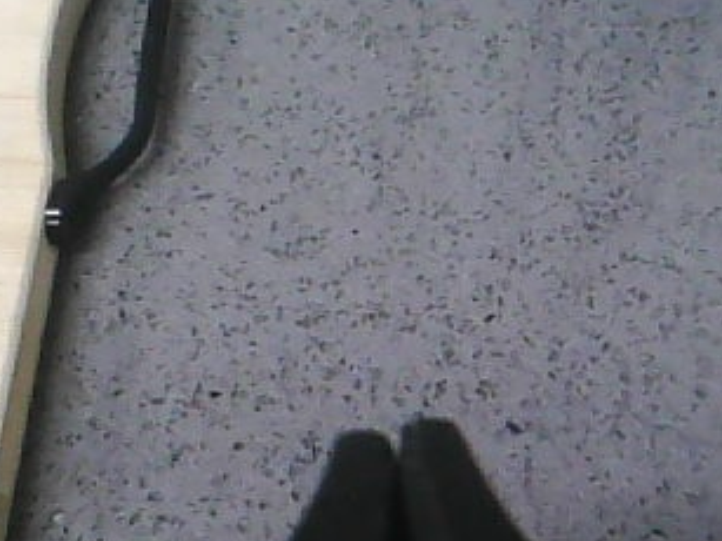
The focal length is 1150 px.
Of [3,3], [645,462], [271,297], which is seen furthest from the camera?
[3,3]

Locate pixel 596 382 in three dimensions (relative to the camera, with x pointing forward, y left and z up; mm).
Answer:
(280, -57, -27)

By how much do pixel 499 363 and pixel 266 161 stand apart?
8.4 centimetres

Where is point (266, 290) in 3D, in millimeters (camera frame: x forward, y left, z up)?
(295, 24, -5)

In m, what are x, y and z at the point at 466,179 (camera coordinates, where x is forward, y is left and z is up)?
(0.304, -0.028, 0.024)

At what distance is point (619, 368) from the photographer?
0.280 m

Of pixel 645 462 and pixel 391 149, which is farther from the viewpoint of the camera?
pixel 391 149

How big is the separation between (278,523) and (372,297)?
0.196 feet

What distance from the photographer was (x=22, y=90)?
11.97 inches

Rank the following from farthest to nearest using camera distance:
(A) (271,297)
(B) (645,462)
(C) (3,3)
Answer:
(C) (3,3)
(A) (271,297)
(B) (645,462)

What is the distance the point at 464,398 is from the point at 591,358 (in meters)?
0.033

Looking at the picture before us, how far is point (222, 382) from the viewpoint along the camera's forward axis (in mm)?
286

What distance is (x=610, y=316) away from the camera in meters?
0.286

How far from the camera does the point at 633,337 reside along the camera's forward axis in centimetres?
28.3

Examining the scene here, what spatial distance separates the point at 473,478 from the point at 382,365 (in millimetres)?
183

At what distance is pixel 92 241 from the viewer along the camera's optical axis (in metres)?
0.304

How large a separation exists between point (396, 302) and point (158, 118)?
8.6cm

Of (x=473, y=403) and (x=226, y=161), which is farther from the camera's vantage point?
(x=226, y=161)

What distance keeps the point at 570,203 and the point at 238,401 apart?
0.325 feet

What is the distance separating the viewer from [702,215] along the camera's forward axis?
29.5 centimetres

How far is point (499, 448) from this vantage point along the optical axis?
0.901 ft

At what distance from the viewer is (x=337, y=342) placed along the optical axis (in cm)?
28.8

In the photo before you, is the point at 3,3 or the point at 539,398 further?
the point at 3,3
